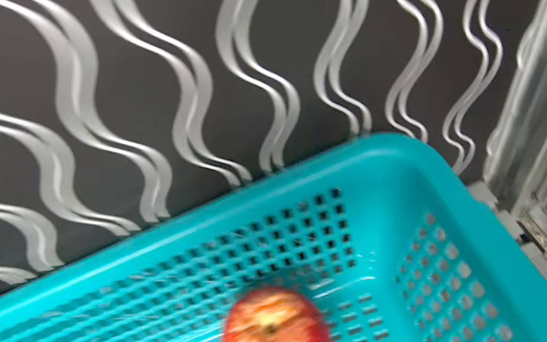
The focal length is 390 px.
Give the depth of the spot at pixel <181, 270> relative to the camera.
roughly 0.249 metres
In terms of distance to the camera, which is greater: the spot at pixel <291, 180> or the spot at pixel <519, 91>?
the spot at pixel <519, 91>
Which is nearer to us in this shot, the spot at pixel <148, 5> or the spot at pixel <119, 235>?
the spot at pixel <148, 5>
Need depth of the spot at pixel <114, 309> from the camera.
roughly 0.253 metres
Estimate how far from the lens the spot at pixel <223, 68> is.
roughly 0.202 metres
